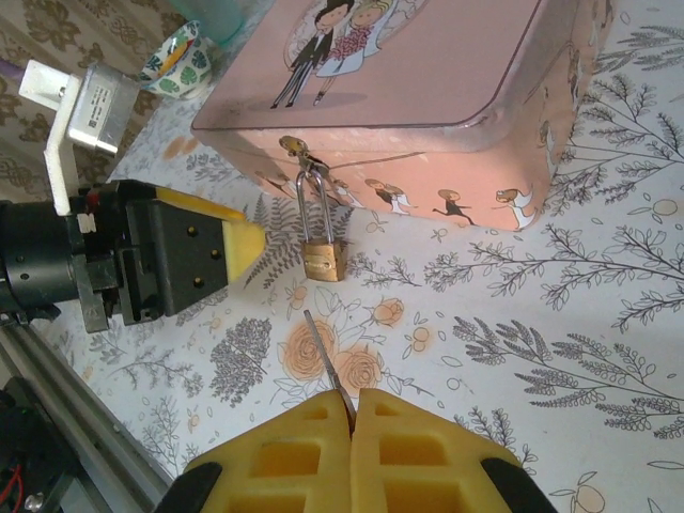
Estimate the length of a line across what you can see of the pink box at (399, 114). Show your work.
True size ≈ 25.0 cm
Edges: (198, 114), (575, 114)
Apparent size = 575 − 198 = 377 px
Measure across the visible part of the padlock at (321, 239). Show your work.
True size ≈ 7.7 cm
Edges: (311, 162), (327, 281)
Apparent size = √((327 − 311)² + (281 − 162)²) = 120 px
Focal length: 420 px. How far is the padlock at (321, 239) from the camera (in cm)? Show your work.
Distance = focal length × true size ÷ apparent size = 420 × 7.7 ÷ 120 = 26.9 cm
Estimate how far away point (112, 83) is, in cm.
20.5
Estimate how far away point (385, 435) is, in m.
0.071
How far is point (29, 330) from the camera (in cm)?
50.9
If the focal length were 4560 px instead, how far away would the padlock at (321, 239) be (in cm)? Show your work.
Distance = focal length × true size ÷ apparent size = 4560 × 7.7 ÷ 120 = 292.6 cm
